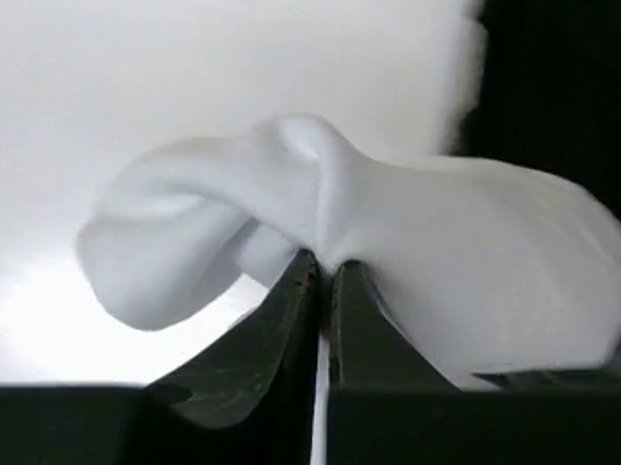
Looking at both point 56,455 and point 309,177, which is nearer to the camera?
point 56,455

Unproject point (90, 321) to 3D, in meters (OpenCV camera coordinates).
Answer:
(-0.144, 0.058, 0.476)

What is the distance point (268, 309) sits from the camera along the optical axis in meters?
0.109

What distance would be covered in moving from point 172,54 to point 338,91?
0.125m

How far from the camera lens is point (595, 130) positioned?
382 millimetres

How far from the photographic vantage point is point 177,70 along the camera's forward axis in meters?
0.504

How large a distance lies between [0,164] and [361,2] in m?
0.282

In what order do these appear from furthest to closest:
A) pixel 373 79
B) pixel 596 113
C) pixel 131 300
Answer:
pixel 373 79, pixel 596 113, pixel 131 300

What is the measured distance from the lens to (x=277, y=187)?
0.468 feet

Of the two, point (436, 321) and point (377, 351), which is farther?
point (436, 321)

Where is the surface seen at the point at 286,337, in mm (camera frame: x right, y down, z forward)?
(-3, 14, 97)

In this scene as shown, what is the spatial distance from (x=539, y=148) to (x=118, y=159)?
285 millimetres

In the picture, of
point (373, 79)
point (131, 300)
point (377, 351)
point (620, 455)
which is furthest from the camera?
point (373, 79)

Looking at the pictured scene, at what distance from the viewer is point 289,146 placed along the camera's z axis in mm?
147

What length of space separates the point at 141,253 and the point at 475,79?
0.284 meters

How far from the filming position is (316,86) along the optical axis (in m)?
0.489

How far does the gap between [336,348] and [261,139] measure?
67 millimetres

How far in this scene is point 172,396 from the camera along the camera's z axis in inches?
2.98

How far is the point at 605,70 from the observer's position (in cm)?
38.7

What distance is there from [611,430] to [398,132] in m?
0.452

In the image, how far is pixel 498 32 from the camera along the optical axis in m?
0.404

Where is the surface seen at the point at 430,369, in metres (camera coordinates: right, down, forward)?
(0.015, 0.016, 0.085)

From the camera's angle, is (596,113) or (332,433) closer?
(332,433)
